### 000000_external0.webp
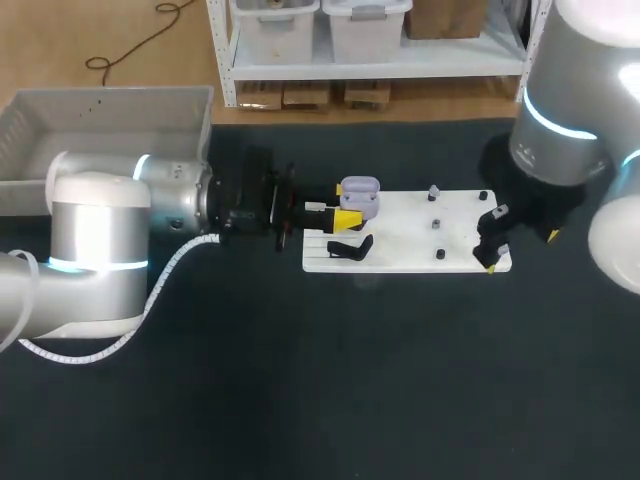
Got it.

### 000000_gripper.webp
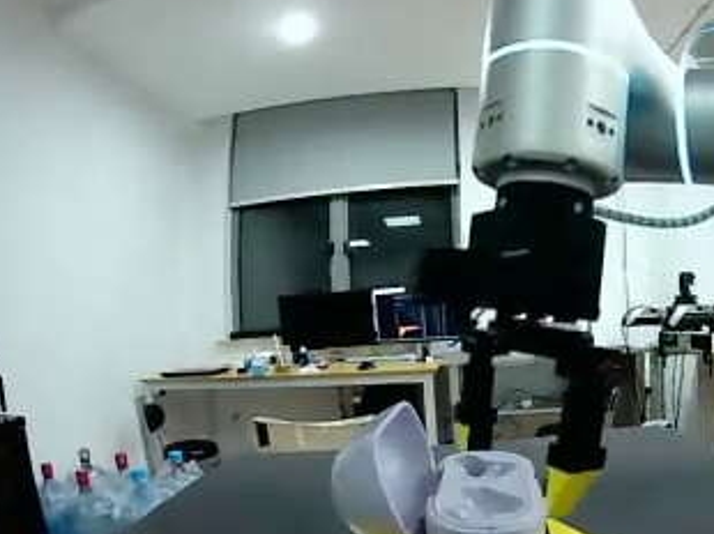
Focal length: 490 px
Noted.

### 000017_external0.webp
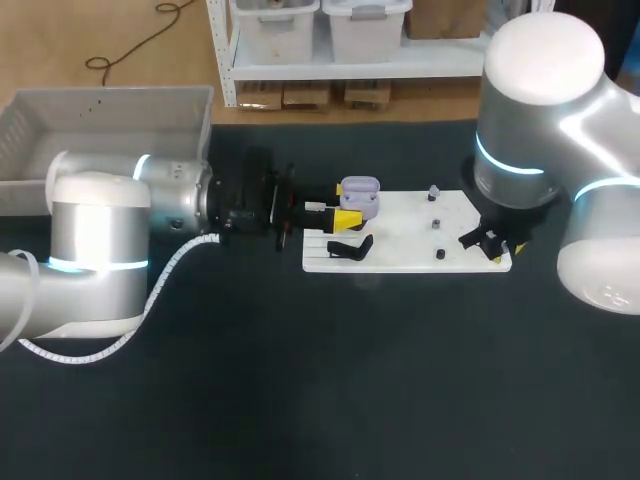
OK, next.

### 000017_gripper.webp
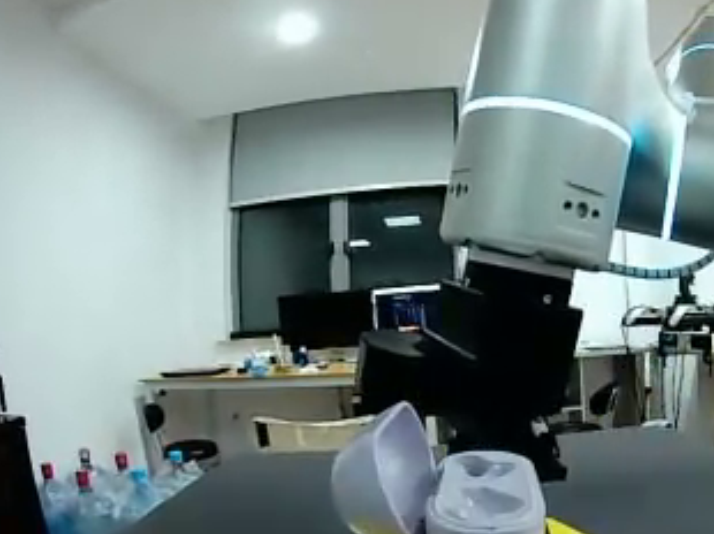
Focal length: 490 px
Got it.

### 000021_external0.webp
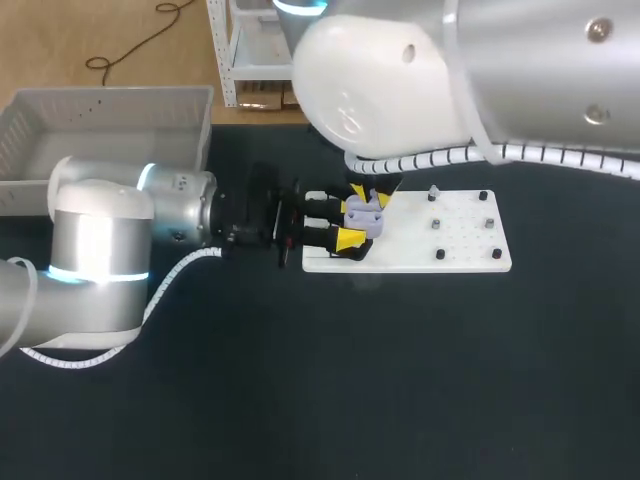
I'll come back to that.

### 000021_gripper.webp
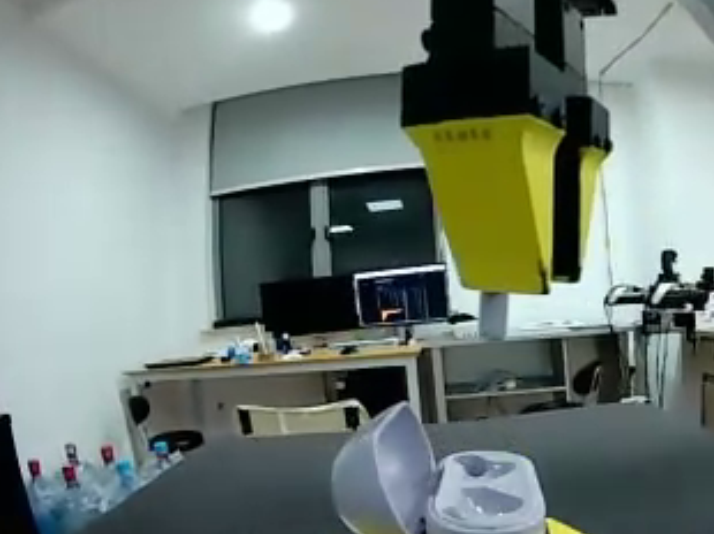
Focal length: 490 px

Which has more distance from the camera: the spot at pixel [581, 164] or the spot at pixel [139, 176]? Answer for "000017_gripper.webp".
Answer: The spot at pixel [139, 176].
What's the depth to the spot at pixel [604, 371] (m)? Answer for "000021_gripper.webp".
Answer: 2.2m.
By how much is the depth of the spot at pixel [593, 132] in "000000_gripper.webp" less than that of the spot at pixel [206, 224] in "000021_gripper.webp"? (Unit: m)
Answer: 2.9m.
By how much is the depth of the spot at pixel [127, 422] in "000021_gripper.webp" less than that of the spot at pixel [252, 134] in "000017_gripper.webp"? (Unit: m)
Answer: 0.8m.
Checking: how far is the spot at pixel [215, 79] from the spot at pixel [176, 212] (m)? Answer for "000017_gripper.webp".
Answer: 0.9m.
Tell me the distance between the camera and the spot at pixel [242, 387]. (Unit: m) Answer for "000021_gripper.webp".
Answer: 2.8m.
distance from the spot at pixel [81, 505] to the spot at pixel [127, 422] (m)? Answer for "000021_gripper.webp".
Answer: 1.1m.
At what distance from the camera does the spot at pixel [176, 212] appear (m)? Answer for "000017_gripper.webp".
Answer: 3.1m.
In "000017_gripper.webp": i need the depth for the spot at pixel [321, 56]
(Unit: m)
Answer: 2.6m.
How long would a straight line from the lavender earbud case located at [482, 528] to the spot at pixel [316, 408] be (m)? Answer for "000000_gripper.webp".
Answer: 2.7m.
